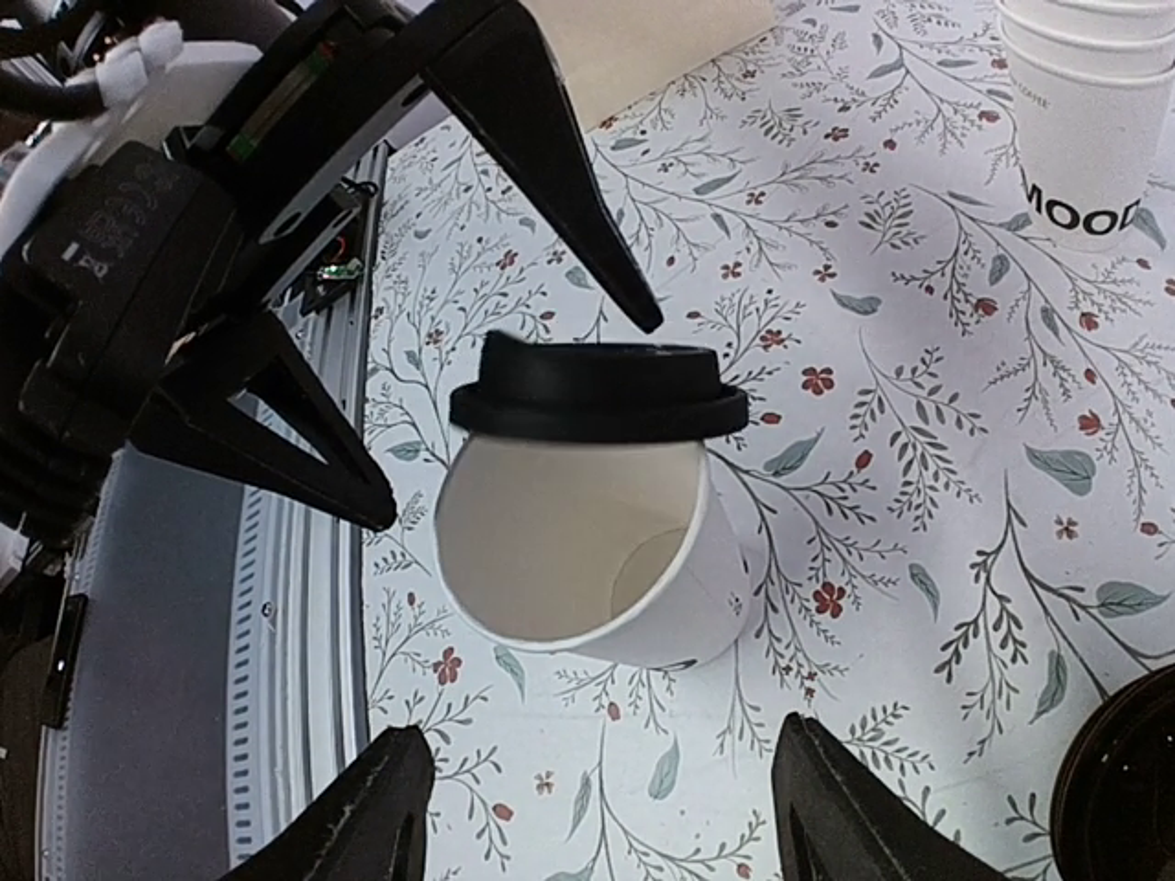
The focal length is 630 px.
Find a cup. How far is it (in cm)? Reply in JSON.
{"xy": [1087, 129], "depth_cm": 18.1}
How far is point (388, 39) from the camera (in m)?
0.093
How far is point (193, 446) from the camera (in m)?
0.136
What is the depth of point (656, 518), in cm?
26.1
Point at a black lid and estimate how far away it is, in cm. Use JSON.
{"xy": [606, 393], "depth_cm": 15.1}
